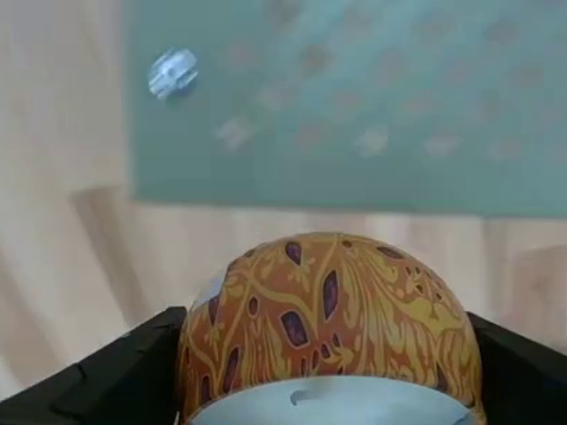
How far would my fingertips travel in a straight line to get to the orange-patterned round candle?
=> 4.1 cm
